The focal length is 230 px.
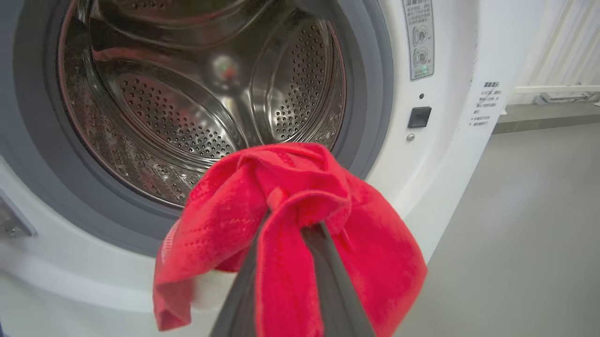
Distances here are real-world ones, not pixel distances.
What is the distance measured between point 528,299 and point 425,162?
25.00 inches

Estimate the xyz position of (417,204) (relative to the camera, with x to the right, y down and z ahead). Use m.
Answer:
(0.146, 0.032, 0.282)

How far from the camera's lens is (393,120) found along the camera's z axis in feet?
0.779

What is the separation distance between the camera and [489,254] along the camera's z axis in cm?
67.7

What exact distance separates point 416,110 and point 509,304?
2.137ft

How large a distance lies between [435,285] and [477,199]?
519 millimetres

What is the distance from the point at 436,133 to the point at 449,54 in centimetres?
7.9

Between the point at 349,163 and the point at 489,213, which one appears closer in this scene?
the point at 349,163

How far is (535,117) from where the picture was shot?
4.198 feet

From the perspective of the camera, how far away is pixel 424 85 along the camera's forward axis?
21.7 centimetres

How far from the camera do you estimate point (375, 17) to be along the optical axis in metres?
0.178

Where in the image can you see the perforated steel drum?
(187, 122)

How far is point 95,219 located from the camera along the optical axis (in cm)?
21.2

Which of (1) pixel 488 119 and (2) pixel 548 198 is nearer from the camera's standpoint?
(1) pixel 488 119

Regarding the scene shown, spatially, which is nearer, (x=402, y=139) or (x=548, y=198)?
(x=402, y=139)

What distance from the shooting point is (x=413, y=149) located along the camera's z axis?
258mm

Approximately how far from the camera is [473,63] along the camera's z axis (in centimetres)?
19.4

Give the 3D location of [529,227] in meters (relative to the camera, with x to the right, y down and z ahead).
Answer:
(0.827, 0.174, 0.785)
